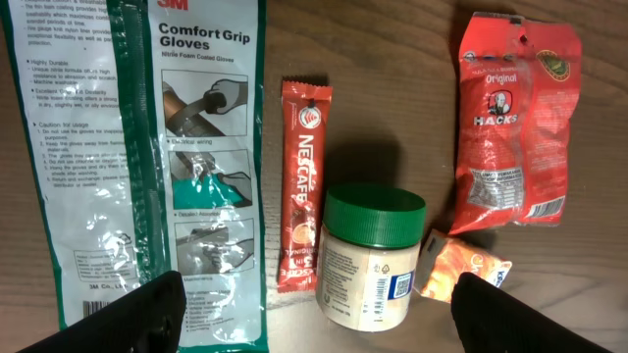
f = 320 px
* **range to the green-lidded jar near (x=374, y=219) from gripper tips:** 94 millimetres
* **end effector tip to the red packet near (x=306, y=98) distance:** 143 millimetres
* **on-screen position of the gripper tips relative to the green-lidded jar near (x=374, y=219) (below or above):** below
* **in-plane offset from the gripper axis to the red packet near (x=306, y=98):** left by 6 millimetres and up by 26 millimetres
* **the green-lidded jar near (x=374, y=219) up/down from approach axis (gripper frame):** down by 30 millimetres
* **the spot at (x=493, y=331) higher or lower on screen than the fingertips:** lower
